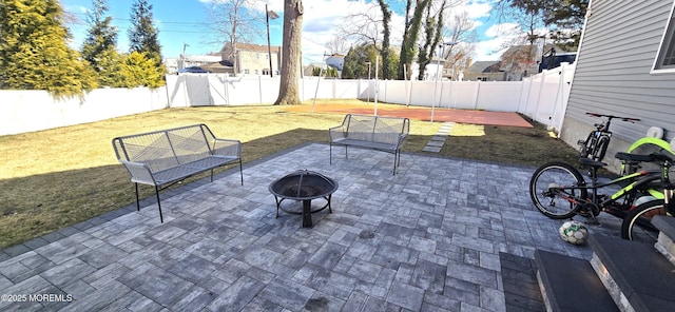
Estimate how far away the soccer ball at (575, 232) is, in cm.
277.7
